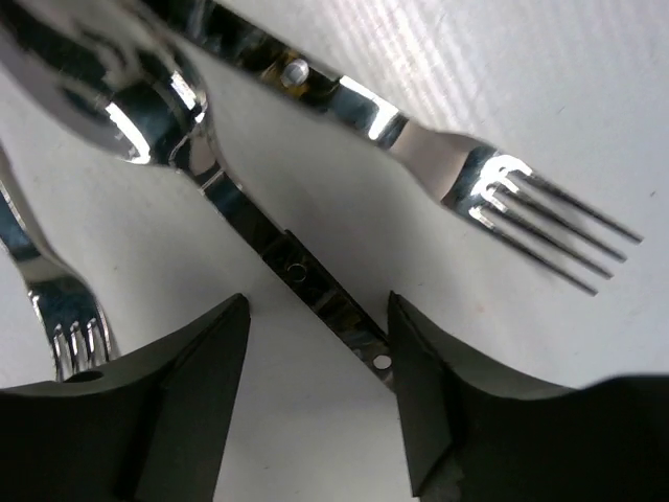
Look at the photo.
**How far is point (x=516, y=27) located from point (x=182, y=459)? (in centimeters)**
About 14.3 centimetres, straight-line.

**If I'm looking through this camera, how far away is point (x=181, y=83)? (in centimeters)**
Estimated at 12.3 centimetres.

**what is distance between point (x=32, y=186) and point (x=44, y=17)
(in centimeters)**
I'd say 5.2 centimetres.

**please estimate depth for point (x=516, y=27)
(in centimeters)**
Around 11.9 centimetres.

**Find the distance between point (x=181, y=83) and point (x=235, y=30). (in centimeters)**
Somewhere around 2.3 centimetres.

